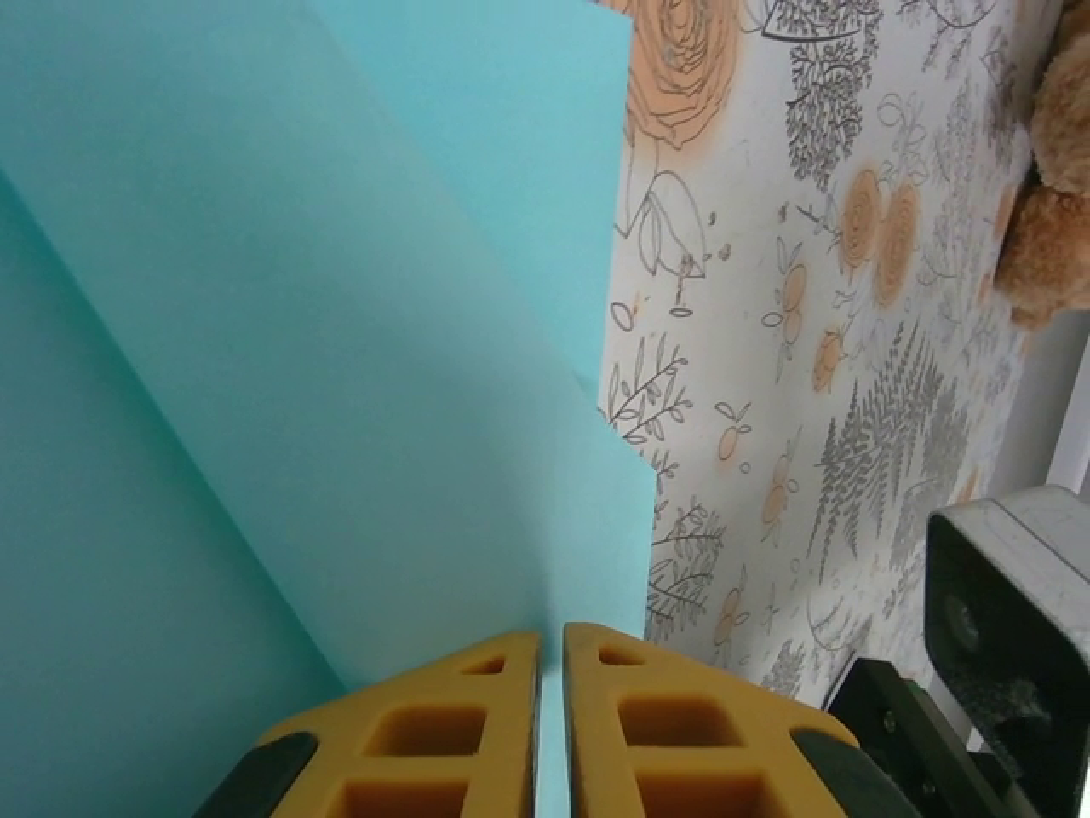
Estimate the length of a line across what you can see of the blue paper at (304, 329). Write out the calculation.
True size ≈ 3.8 cm
Opposite edges: (168, 420), (469, 220)
Size in pixels = √((469 - 168)² + (420 - 220)²) = 361 px
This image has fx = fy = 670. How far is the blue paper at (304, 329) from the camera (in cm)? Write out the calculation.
Distance from the camera = focal length · true size / size in pixels = 670 · 3.8 / 361 = 7.1 cm
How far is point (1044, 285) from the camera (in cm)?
34.9
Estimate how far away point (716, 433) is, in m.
0.149
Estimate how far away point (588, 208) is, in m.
0.096
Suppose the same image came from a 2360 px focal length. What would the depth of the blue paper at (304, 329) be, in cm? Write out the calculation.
Distance from the camera = focal length · true size / size in pixels = 2360 · 3.8 / 361 = 24.8 cm
